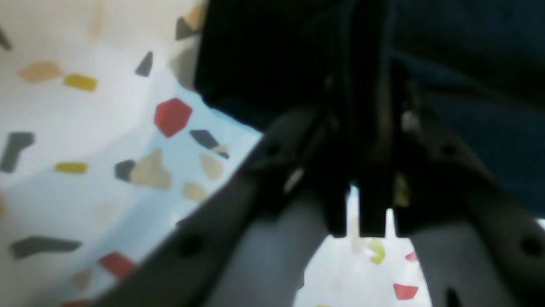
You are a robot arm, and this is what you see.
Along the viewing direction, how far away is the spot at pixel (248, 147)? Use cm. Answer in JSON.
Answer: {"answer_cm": 17.2}
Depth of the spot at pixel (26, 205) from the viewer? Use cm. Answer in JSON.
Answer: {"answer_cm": 16.8}
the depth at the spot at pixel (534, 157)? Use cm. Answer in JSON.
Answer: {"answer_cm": 18.2}
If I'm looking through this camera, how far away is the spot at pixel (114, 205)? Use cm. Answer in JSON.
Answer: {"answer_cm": 17.2}
